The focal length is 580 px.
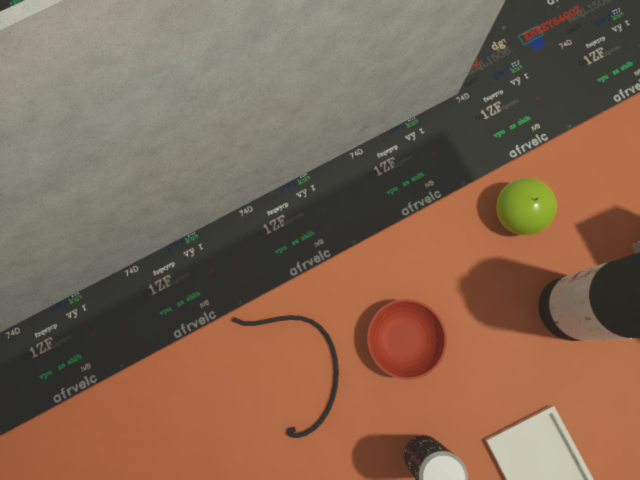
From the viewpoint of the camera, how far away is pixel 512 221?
2.494 ft

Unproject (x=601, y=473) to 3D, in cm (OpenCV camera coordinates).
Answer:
(36.5, 30.3, 74.8)

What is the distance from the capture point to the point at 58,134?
85.5 centimetres

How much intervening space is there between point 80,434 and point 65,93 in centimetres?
45.6

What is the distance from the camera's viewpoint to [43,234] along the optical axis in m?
1.142

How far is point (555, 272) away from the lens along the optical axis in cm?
79.9

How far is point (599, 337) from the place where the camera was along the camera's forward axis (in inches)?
26.65

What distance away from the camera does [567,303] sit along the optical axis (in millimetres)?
694

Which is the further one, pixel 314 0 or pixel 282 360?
pixel 314 0

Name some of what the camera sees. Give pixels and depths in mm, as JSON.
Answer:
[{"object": "bowl", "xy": [407, 339], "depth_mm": 779}]

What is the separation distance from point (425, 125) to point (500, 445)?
1.096 metres

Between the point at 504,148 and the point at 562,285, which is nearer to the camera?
the point at 562,285

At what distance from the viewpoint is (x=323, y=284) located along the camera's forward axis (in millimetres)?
799

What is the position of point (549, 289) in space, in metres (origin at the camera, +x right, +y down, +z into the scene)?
(0.305, 0.066, 0.767)

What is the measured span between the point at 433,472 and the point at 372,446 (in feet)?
0.476

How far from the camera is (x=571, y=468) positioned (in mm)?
747

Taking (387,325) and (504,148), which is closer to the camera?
(387,325)

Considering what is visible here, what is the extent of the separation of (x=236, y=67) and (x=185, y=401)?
52.4 cm
